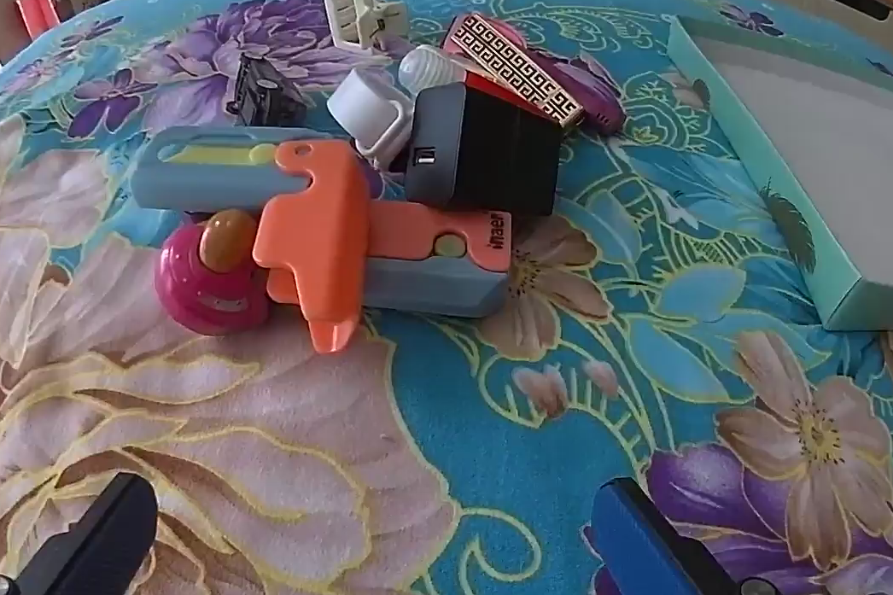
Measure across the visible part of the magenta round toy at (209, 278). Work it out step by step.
Real size ≈ 3.6 cm
Opposite edges: (199, 224), (220, 333)
Size in the image = √((220 - 199)² + (333 - 224)²) = 111 px
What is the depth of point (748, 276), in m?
0.167
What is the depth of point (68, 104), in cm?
28.4
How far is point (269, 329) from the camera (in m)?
0.174
